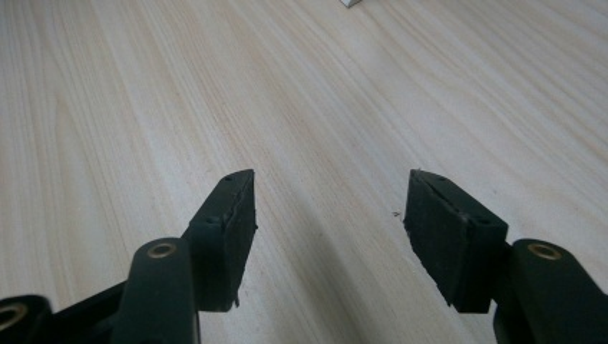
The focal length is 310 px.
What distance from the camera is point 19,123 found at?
7.21 inches

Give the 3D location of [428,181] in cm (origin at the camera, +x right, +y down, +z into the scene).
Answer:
(3.5, 0.3, 8.7)

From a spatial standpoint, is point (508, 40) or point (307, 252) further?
point (508, 40)

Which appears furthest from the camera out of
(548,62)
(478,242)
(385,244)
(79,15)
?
(79,15)

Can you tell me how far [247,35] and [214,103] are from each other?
5.1cm

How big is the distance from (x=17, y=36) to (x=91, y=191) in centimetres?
14.0

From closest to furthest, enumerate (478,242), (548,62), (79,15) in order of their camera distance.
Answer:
(478,242) < (548,62) < (79,15)

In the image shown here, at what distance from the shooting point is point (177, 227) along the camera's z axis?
15.0 cm

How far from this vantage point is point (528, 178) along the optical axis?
0.469 ft

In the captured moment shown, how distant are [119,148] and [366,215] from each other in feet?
0.447

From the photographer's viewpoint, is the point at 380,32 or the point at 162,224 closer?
the point at 162,224

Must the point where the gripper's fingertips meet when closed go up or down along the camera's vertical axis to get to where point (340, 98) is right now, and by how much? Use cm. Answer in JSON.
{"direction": "up", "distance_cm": 4.6}

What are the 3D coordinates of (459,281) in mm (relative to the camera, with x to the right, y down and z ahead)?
(35, 25, 70)

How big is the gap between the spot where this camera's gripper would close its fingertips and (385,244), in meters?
0.046

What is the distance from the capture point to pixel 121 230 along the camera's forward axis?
0.501 ft

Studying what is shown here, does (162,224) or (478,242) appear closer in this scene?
(478,242)

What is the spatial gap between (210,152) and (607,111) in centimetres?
19.9

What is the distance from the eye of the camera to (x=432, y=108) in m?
0.161

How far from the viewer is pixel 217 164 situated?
161mm

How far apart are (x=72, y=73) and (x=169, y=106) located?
75 mm

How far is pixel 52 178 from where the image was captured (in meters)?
0.167

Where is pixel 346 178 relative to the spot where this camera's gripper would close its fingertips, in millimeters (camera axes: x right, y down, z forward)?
(12, -3, 39)

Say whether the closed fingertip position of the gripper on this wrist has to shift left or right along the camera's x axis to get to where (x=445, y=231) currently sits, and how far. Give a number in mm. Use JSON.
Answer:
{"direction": "right", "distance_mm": 26}

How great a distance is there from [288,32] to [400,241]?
13.7 cm

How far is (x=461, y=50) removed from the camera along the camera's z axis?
0.565ft

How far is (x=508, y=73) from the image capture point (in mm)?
164

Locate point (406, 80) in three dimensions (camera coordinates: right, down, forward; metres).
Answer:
(0.056, -0.049, 0.168)
